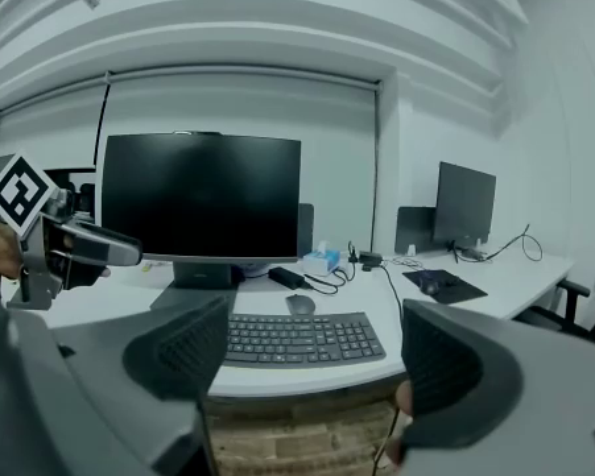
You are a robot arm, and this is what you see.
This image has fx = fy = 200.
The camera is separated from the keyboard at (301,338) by 0.394 metres.
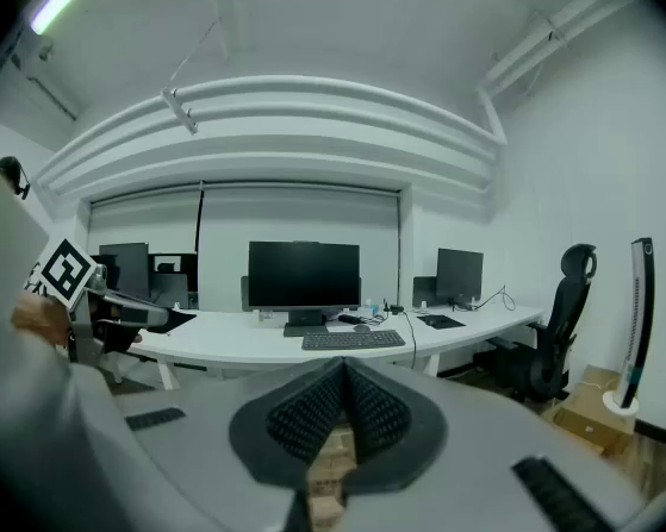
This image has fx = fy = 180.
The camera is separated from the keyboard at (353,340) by 0.715 metres.
